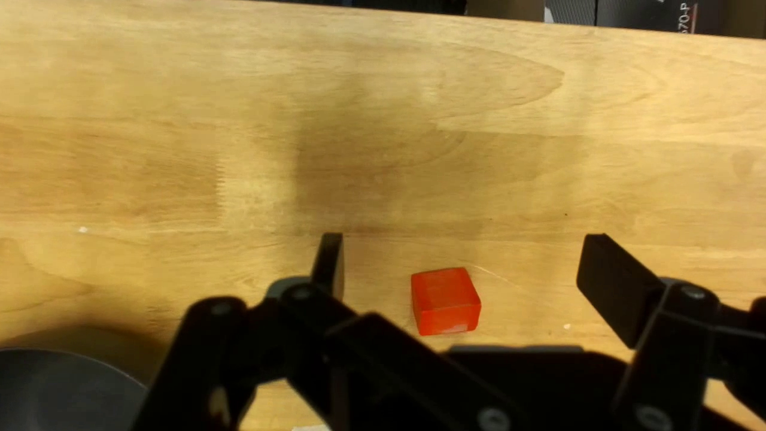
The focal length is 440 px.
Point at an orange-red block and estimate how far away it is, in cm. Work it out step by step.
Position in the image: (445, 300)
Edges: (411, 305), (479, 297)
Apparent size = sqrt((479 - 411)**2 + (305 - 297)**2) = 68 px
Physical size ~ 4.3 cm
Distance = focal length * physical size / apparent size = 440 * 4.3 / 68 = 27.8 cm
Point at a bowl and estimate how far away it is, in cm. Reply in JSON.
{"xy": [65, 388], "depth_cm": 30.2}
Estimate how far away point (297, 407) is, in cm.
32.5
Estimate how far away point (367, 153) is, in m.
0.293
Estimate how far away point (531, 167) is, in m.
0.305
